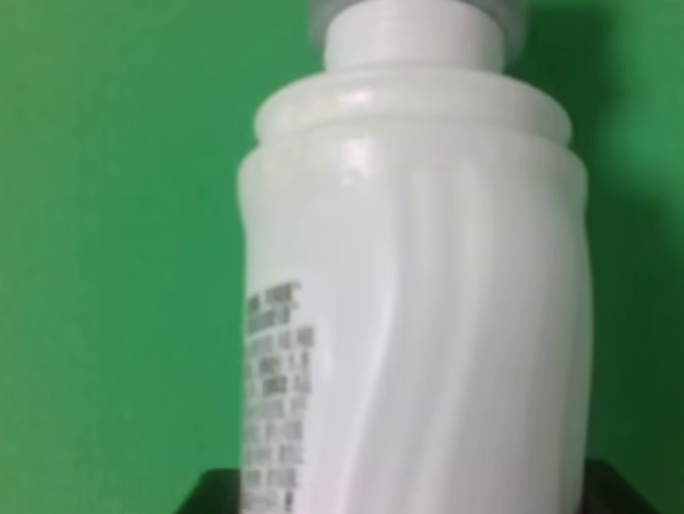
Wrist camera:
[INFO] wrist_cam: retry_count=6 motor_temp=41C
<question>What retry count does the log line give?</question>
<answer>6 retries</answer>
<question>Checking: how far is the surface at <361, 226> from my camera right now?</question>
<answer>0.093 m from the camera.</answer>
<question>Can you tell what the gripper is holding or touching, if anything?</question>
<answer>Dark tips at the bottom edge sit on either side of the white bottle, but it isn't clear whether they are touching it.</answer>
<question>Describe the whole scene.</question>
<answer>A white plastic bottle with a grey cap is seen close up against a plain green surface. It has wavy ridges down its body and a block of dark print on its left side. Small dark shapes, likely gripper tips, show at the bottom on both sides of it.</answer>
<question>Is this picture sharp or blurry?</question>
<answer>It is blurry, and the small printed text can't be read.</answer>
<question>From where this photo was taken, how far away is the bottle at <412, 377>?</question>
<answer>Roughly 0.090 m from the viewpoint.</answer>
